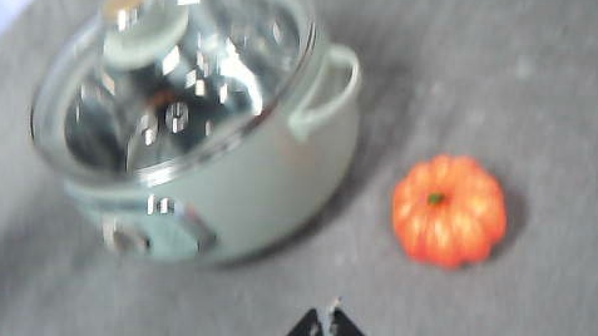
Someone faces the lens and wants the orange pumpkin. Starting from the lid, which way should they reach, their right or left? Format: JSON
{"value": "left"}
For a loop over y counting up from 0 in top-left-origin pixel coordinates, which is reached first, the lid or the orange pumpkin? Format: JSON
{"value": "the lid"}
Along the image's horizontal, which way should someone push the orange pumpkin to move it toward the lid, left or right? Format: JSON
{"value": "left"}
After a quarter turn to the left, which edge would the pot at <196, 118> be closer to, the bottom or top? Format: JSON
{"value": "bottom"}
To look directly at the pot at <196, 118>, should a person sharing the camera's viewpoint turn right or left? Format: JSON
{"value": "left"}
